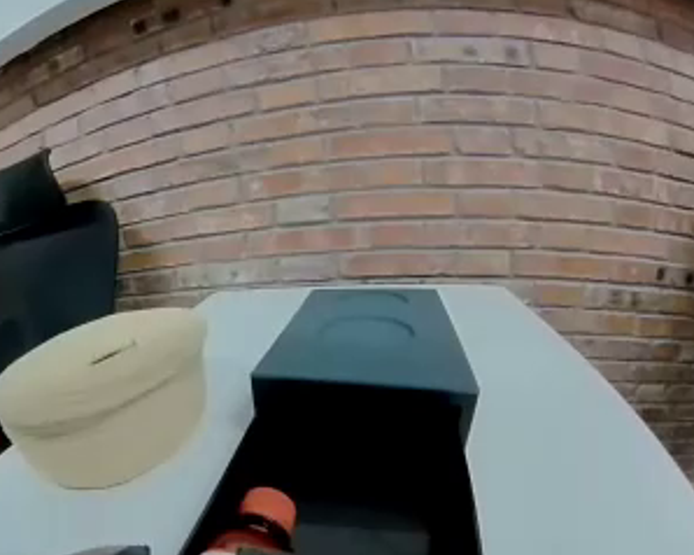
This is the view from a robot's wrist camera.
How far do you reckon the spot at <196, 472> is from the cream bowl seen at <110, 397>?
The real-world distance between the spot at <196, 472> and the cream bowl seen at <110, 397> is approximately 9.3cm.

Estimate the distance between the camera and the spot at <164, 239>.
The estimated depth of the spot at <164, 239> from the camera is 77.4cm.

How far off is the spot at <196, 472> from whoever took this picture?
From the lens, the spot at <196, 472> is about 22.4cm away.

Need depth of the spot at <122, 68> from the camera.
The spot at <122, 68> lies at roughly 69.5cm from the camera.

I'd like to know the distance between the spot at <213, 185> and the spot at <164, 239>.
The Euclidean distance from the spot at <213, 185> to the spot at <164, 239> measures 17.3cm.

